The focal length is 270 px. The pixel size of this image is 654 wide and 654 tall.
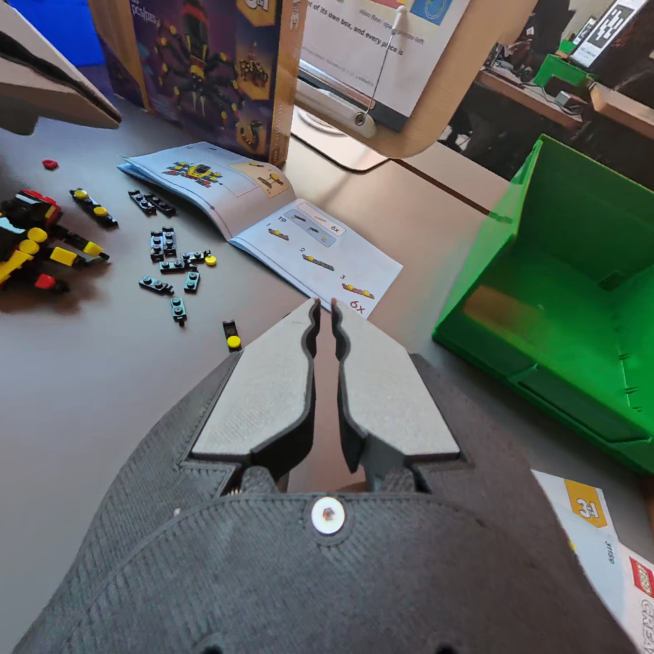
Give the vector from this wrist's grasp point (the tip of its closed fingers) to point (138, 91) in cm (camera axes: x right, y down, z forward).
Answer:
(-20.4, -24.1, 14.5)

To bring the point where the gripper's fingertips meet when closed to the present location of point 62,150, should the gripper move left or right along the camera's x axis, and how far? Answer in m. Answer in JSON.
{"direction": "left", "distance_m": 0.233}

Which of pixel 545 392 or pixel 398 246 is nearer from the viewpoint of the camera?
pixel 545 392

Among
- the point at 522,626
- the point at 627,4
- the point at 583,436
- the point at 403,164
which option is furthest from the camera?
the point at 627,4

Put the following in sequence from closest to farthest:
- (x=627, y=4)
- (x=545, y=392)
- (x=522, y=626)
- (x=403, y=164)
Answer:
(x=522, y=626) < (x=545, y=392) < (x=403, y=164) < (x=627, y=4)

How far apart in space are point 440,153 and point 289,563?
597 millimetres

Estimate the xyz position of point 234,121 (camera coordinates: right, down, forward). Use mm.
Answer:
(-94, -209, 279)

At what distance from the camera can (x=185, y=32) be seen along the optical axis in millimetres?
241

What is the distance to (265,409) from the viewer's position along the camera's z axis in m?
0.075

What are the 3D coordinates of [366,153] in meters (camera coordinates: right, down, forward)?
(0.056, -0.249, 0.393)

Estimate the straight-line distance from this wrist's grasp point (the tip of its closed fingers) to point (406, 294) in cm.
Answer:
12.9

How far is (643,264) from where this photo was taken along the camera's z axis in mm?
329

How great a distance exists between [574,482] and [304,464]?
0.191 meters

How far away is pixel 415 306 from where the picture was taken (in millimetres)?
251

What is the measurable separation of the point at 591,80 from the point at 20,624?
97.62 inches

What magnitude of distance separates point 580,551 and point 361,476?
13.5 cm

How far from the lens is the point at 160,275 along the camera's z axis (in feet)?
0.650

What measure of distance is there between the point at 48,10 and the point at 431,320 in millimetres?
489

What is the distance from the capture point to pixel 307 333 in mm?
105

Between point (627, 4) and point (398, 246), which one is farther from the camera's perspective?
point (627, 4)

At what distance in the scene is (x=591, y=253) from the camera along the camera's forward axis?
0.348 metres

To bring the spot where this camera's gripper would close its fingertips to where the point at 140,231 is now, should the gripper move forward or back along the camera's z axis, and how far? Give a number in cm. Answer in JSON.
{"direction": "forward", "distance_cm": 6.2}

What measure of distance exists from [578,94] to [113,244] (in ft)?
6.774

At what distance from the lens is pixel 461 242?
1.106 ft

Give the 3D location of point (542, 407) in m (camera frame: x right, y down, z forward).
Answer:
(0.164, 0.061, 0.209)

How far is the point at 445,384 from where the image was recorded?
84 mm

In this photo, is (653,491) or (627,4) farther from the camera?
(627,4)
